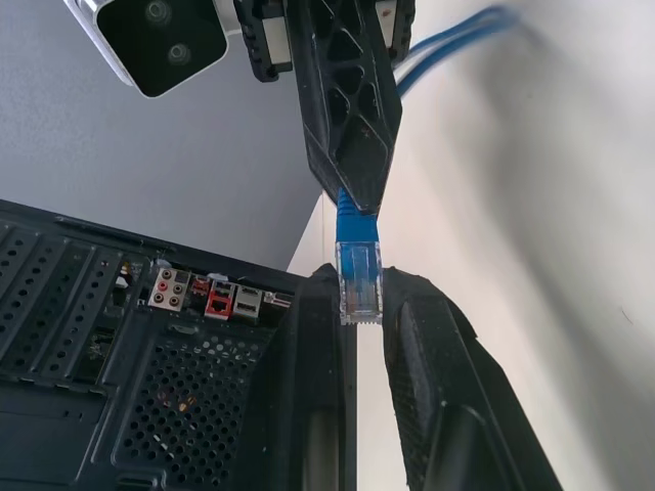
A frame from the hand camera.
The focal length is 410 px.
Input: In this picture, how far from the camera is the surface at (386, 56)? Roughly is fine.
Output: The z-distance from the camera to the surface at (386, 56) is 0.11 m.
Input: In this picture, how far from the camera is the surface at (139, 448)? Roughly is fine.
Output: The z-distance from the camera to the surface at (139, 448) is 0.25 m.
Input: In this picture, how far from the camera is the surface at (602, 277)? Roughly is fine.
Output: The z-distance from the camera to the surface at (602, 277) is 0.14 m.
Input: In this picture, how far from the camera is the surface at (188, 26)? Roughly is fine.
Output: The z-distance from the camera to the surface at (188, 26) is 0.15 m.
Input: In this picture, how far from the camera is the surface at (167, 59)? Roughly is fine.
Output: The z-distance from the camera to the surface at (167, 59) is 0.15 m.
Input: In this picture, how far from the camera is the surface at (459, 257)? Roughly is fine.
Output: The z-distance from the camera to the surface at (459, 257) is 0.23 m.
